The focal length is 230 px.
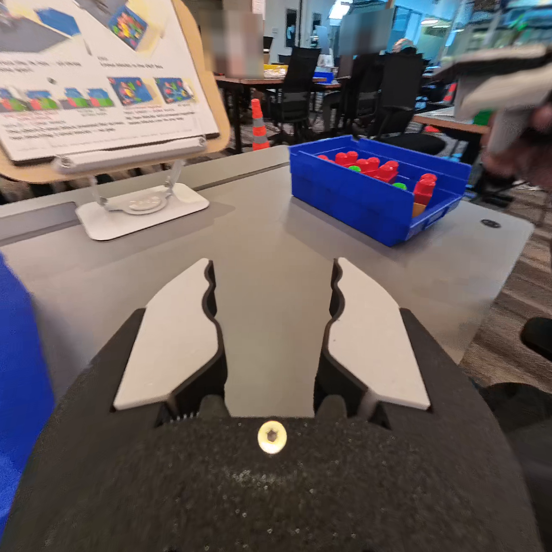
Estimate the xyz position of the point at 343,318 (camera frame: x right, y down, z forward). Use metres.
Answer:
(0.025, 0.016, 0.084)

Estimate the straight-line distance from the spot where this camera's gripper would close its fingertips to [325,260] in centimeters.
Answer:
24.9

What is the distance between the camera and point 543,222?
193.8 centimetres

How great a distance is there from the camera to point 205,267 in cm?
11.3

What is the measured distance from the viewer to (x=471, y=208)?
0.526 meters

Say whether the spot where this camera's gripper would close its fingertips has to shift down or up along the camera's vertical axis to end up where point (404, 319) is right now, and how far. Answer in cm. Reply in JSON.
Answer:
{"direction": "down", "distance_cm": 2.5}

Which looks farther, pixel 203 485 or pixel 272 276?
pixel 272 276

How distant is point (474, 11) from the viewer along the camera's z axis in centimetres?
447.5

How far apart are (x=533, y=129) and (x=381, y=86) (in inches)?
87.07

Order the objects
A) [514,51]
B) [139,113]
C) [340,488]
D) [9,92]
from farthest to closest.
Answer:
1. [139,113]
2. [9,92]
3. [514,51]
4. [340,488]

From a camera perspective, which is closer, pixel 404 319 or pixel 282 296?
pixel 404 319

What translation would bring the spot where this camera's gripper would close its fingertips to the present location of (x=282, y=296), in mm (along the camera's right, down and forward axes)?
(10, 38, 173)

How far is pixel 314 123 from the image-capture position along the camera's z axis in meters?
4.141

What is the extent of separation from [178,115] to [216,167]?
1.007 feet

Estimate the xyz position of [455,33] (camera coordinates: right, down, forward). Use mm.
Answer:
(3648, -4928, 4706)

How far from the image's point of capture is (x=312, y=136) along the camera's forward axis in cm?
327.3

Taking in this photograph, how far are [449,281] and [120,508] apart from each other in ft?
1.383

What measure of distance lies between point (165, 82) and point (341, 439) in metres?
0.501

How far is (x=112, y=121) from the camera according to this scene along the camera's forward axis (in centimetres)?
33.0

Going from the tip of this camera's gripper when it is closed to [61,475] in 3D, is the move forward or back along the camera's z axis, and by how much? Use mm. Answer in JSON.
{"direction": "back", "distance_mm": 96}

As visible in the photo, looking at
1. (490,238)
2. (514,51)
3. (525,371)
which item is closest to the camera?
(514,51)

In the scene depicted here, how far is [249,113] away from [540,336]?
5715 mm

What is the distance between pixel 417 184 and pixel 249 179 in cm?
39.3

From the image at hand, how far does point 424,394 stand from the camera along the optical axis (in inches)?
2.39

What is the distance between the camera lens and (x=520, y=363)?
3.330 ft

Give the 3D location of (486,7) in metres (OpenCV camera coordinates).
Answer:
(3.887, -4.956, 4.281)
